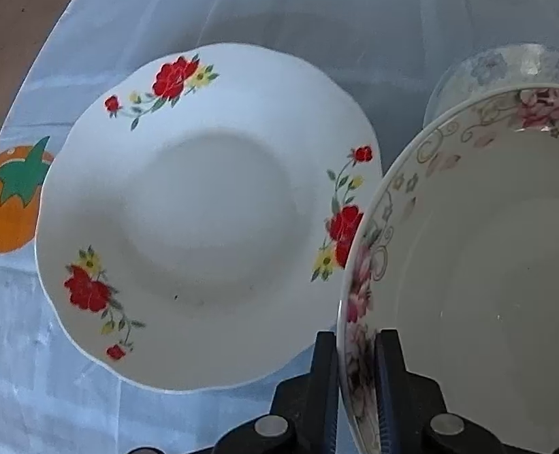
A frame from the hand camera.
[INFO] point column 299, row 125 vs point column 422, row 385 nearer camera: Point column 422, row 385
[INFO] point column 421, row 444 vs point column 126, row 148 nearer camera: Point column 421, row 444
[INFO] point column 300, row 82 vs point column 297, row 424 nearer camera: Point column 297, row 424
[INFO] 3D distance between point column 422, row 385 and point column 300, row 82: 166 mm
